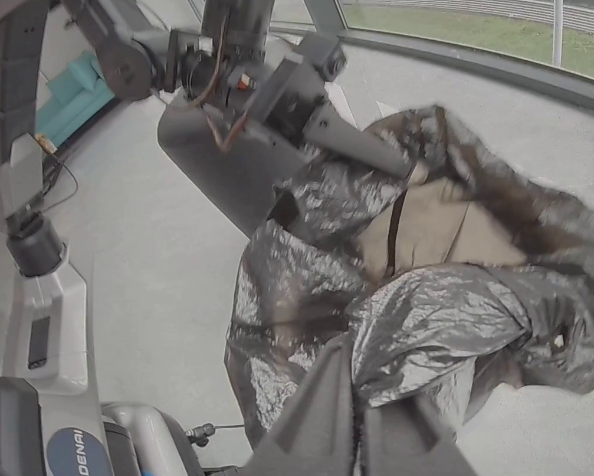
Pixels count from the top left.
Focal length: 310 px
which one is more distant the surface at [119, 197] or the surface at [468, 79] surface at [119, 197]
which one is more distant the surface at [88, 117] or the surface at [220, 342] surface at [88, 117]
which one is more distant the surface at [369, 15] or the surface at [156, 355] surface at [369, 15]
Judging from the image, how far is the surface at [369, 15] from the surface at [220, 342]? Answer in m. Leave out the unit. 1.438
